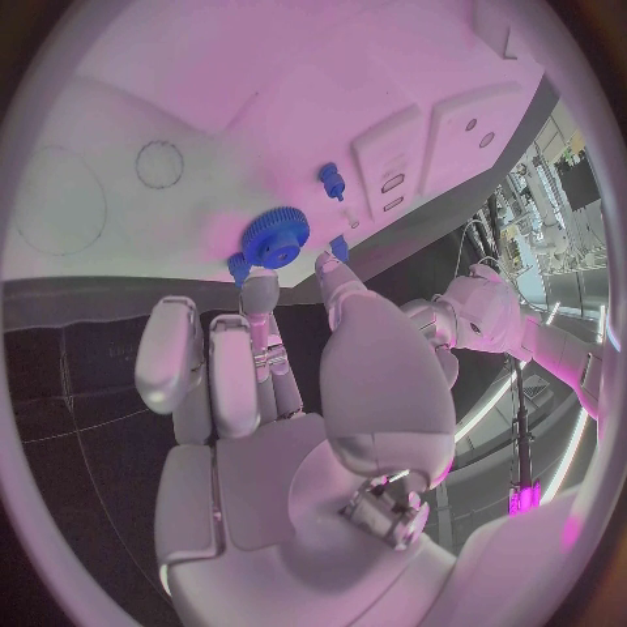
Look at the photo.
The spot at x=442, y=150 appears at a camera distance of 10 cm.
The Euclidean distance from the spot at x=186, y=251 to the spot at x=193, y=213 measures 4 cm.
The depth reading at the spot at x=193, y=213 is 9 cm.
